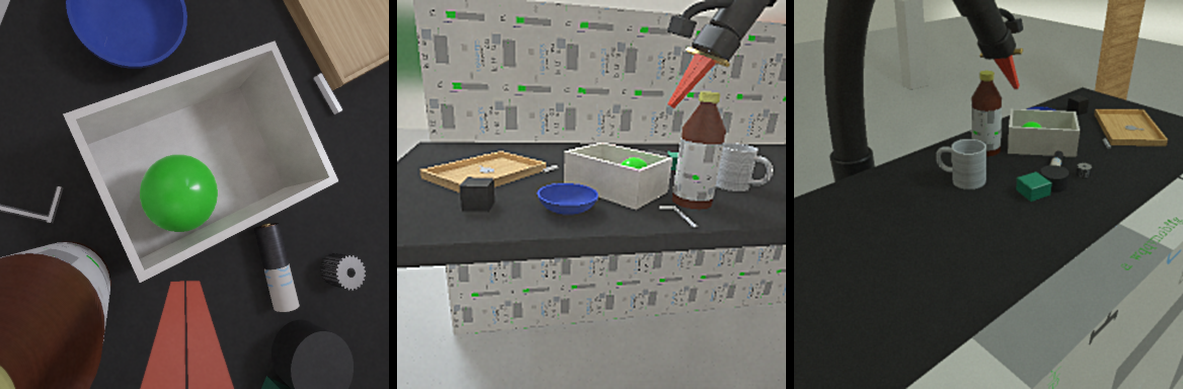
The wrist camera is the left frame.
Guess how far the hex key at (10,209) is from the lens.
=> ~22.2 cm.
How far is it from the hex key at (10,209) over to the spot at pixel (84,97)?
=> ~10.3 cm.
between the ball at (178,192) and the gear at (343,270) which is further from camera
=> The gear.
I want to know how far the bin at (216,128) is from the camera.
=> ~26.9 cm.
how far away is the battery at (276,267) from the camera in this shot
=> ~25.1 cm.
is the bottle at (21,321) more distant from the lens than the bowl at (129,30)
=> No.
